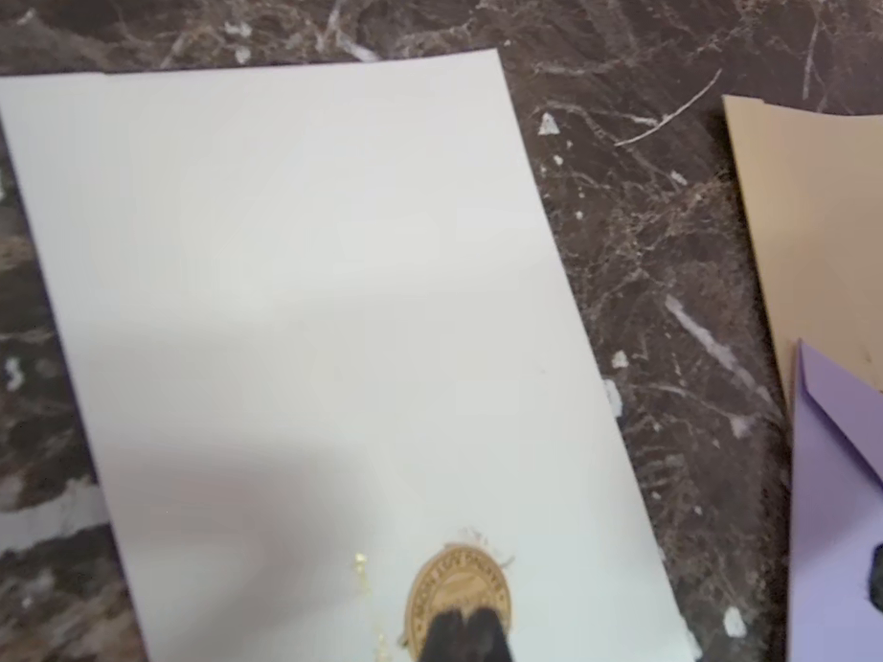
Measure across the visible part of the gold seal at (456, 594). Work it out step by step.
Actual span ≈ 2.2 cm
Edges: (406, 611), (504, 579)
Span in the image = sqrt((504 - 406)^2 + (611 - 579)^2) = 103 px
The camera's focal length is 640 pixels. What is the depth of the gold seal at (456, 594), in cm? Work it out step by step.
Distance from the camera = focal length * actual span / span in the image = 640 * 2.2 / 103 = 13.7 cm
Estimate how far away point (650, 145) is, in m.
0.194
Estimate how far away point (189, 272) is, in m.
0.118
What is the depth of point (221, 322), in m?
0.119
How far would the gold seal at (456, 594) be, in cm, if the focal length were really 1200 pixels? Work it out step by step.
Distance from the camera = focal length * actual span / span in the image = 1200 * 2.2 / 103 = 25.6 cm
